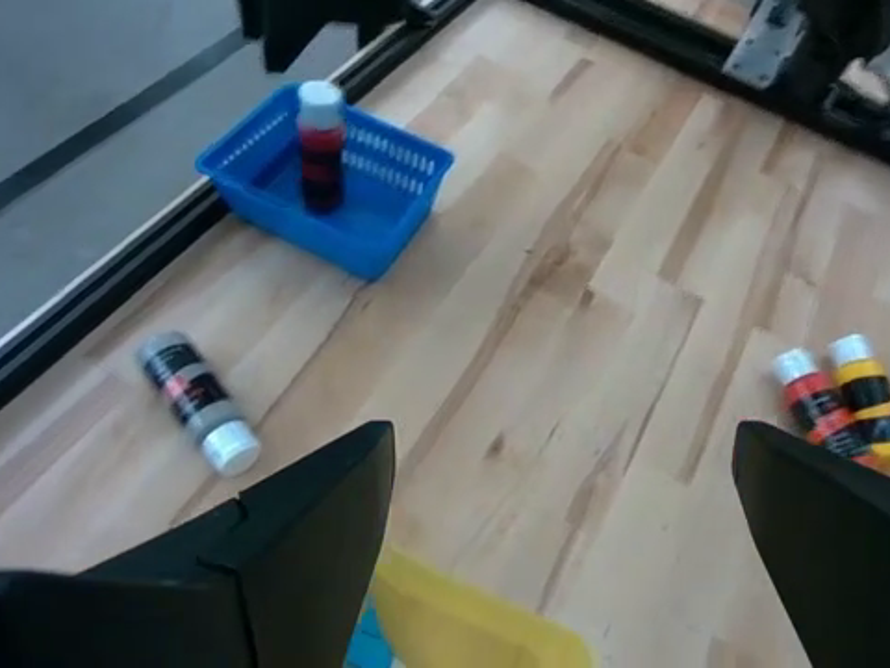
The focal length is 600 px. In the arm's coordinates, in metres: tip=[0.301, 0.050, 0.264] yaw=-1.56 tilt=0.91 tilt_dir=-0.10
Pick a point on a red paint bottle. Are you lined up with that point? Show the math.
Red paint bottle: at (317, 151)
Where the gripper would land if lowered straight down: (466, 623)
Gap right in the picture ≈ -0.124 m
Gap up in the picture ≈ 0.298 m
Picture right, in the arm's axes = (cos(yaw), sin(yaw)) = (cos(-1.56), sin(-1.56)) = (0.011, -1.000)
Picture up, in the arm's axes = (-sin(yaw), cos(yaw)) = (1.000, 0.011)
Move = gap right × picture right + gap up × picture up = -0.124 × (0.011, -1.000) + 0.298 × (1.000, 0.011) = (0.297, 0.127) m
Goal = tip + move = (0.301, 0.050) + (0.297, 0.127) = (0.598, 0.177) m
Distance to move = √(0.297² + 0.127²) = 0.323 m
Lined up (within 0.02 m)? 0.323 ≥ 0.02, so no
